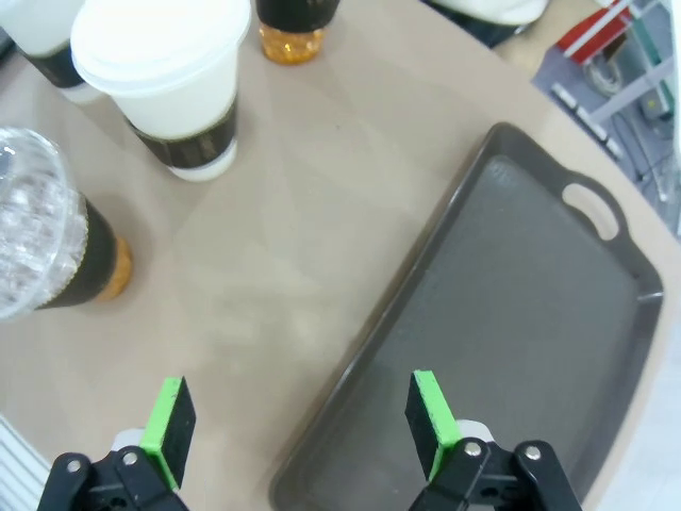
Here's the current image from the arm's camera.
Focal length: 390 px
### How far is point <142, 212> from me, looking through this camera?
Options: 0.276 metres | 0.418 metres
0.276 metres

### Need depth of point <171, 274> from the camera.
Options: 0.165 metres | 0.274 metres | 0.100 metres | 0.454 metres
0.274 metres

### Estimate, in the real 3D scene, the distance from point <277, 390> to point <534, 355>.
Options: 0.344 metres | 0.228 metres
0.228 metres

